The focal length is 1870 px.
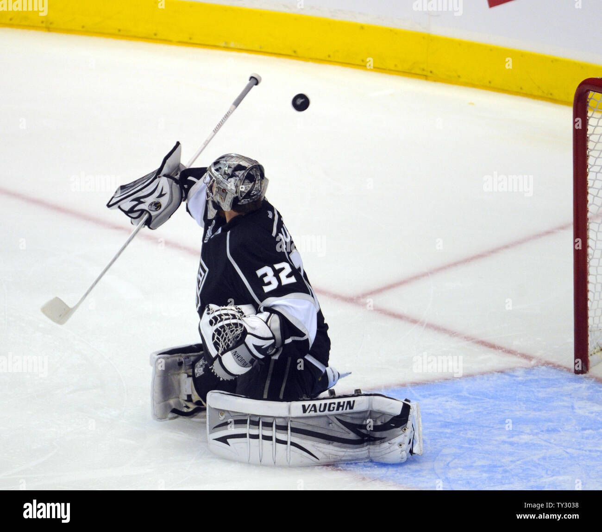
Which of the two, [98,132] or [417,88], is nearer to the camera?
[98,132]

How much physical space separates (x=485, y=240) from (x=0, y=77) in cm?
482

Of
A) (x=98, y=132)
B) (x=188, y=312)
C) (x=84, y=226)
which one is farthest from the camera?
(x=98, y=132)

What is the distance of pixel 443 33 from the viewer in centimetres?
1443

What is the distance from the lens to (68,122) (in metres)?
12.0

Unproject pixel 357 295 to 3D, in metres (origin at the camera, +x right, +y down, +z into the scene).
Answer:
(0.25, 0.13, 8.25)

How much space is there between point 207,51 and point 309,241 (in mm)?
5979

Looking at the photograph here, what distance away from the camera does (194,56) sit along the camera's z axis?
14922 millimetres

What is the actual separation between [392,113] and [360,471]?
855 centimetres

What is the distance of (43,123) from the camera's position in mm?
11867

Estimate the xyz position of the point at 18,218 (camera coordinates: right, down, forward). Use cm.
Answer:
(-140, -24, 927)

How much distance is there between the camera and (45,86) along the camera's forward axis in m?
13.1

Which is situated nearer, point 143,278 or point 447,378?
point 447,378

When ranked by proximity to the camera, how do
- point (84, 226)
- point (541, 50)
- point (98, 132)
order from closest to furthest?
point (84, 226) < point (98, 132) < point (541, 50)

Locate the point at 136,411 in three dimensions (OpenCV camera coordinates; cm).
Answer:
(-53, 47, 607)

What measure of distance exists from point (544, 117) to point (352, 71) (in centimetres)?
176

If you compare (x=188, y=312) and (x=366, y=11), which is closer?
(x=188, y=312)

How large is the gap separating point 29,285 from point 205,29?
24.5ft

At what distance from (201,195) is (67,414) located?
82 centimetres

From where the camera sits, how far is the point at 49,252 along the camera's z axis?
8570 millimetres

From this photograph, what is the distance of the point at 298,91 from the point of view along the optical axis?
13937 mm

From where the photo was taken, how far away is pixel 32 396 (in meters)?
6.18
